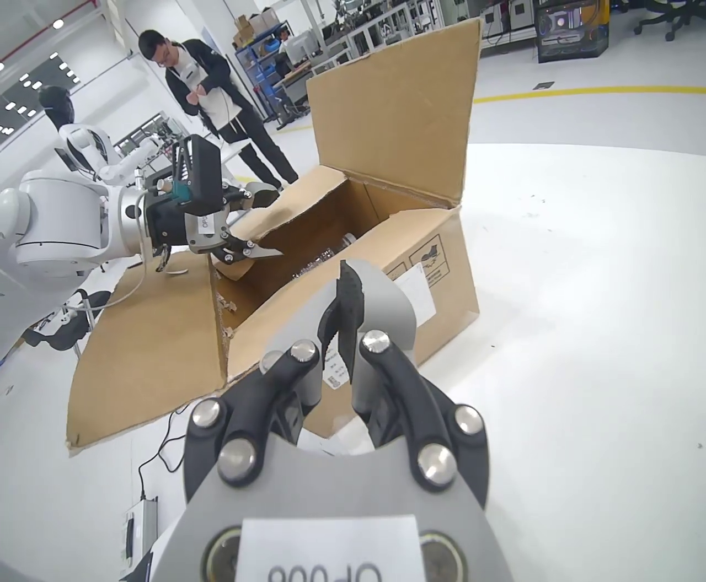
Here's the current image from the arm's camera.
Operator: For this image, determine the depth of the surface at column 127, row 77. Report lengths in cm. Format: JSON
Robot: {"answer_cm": 514.4}
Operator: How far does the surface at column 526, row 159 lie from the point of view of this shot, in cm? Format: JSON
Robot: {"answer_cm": 44.4}
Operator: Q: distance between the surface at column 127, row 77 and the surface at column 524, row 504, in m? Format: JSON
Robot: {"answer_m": 8.147}
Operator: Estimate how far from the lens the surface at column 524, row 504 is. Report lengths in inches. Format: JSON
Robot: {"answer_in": 7.6}
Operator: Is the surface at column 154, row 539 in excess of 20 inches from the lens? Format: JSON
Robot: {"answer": true}
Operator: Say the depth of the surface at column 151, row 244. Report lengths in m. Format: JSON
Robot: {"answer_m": 0.302}
